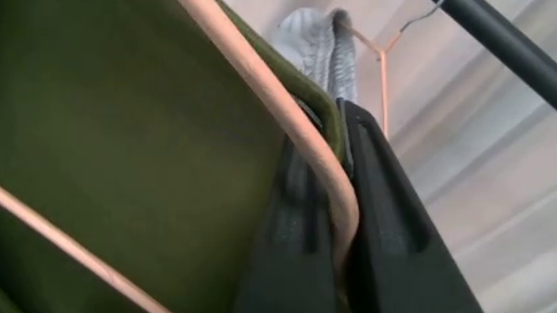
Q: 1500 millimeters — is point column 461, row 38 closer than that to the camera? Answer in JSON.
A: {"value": true}
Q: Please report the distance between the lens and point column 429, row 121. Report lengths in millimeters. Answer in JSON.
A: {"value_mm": 996}
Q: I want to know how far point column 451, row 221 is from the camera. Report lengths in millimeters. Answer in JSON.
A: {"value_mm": 1120}
